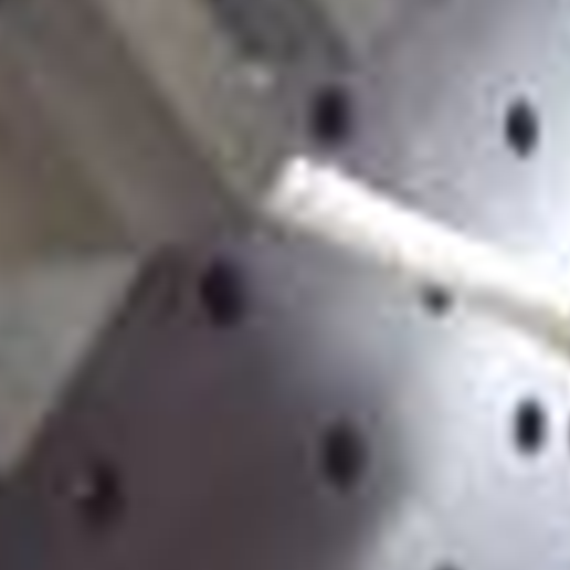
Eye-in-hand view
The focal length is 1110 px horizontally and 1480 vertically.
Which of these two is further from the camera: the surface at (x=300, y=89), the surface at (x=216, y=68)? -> surface at (x=300, y=89)
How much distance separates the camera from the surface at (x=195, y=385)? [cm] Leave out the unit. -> 13.8
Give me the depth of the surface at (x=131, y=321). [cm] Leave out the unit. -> 13.4
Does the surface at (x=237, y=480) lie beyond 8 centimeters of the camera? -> Yes
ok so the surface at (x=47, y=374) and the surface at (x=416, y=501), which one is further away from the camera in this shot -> surface at (x=416, y=501)
